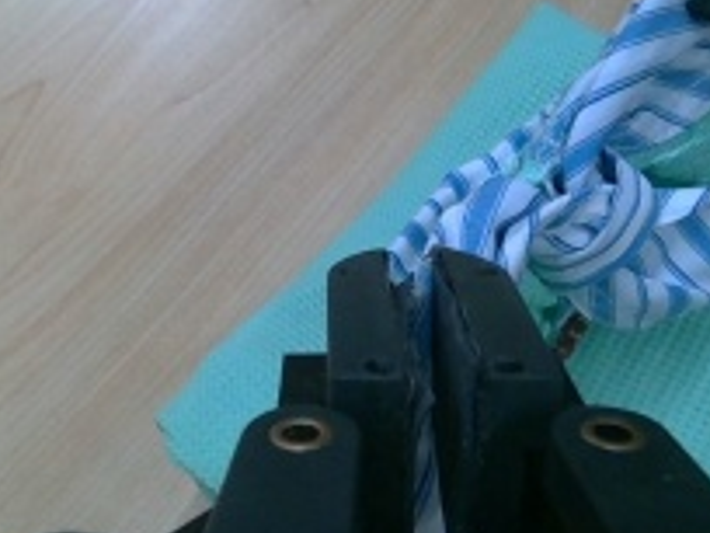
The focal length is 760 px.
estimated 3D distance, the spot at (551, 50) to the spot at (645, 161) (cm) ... 10.0
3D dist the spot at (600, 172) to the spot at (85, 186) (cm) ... 16.8
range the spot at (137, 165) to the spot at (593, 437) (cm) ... 19.5
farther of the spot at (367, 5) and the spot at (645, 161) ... spot at (367, 5)
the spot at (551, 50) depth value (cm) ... 23.4
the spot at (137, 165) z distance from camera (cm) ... 23.7
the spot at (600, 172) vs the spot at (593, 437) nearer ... spot at (593, 437)
